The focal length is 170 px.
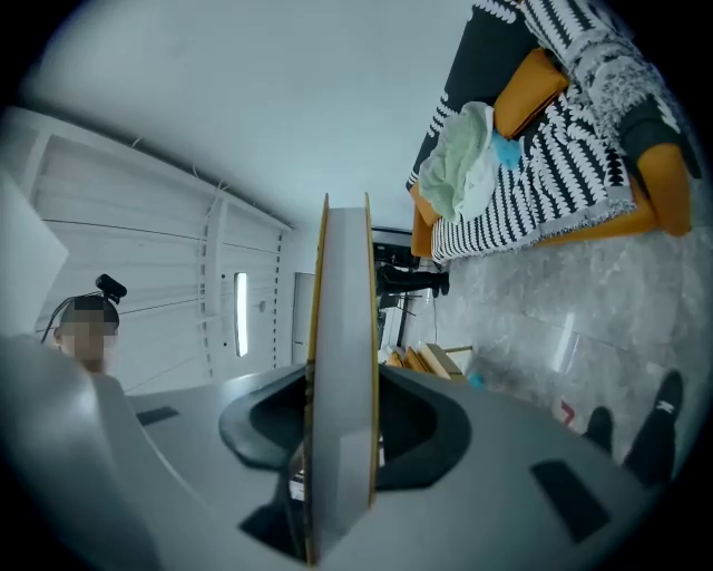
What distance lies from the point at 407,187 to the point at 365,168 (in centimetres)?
42.8

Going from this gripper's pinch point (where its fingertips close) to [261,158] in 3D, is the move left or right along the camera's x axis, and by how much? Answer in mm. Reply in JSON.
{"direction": "left", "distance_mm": 736}

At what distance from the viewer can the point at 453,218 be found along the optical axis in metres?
0.892

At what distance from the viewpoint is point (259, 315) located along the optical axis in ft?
9.918

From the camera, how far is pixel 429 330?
83.24 inches

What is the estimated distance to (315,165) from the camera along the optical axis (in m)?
1.269

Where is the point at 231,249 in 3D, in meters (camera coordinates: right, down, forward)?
(-1.667, -0.534, 2.090)

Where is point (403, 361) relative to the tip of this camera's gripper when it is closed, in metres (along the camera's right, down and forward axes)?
(0.402, 0.484, 1.007)

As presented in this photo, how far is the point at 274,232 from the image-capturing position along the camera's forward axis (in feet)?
10.521

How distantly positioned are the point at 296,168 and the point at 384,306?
2356mm

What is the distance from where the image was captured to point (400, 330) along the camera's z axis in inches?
132.89

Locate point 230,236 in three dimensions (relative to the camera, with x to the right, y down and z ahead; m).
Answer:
(-1.655, -0.696, 2.027)

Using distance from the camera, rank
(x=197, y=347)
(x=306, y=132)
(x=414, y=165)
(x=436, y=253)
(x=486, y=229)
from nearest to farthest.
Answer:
(x=486, y=229), (x=306, y=132), (x=414, y=165), (x=436, y=253), (x=197, y=347)

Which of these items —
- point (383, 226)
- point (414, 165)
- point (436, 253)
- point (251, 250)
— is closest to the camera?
point (414, 165)

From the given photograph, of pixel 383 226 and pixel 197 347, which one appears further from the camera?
pixel 383 226

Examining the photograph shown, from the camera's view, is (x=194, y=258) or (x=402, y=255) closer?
(x=194, y=258)

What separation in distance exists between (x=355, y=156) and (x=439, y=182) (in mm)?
672

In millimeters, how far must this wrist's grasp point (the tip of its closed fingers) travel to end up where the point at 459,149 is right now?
993

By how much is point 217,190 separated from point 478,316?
9.288 feet

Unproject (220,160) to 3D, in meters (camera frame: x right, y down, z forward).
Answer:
(-1.130, -1.116, 1.054)

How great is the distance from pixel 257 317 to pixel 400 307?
2.742m

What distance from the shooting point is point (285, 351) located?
3845 millimetres

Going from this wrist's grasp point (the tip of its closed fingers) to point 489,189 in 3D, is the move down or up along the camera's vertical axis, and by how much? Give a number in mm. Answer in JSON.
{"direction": "up", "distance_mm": 483}

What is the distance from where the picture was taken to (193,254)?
149.3 cm

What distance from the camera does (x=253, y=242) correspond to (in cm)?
259.2

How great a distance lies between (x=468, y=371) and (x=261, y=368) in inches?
144.17

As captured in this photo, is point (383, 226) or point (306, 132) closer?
point (306, 132)
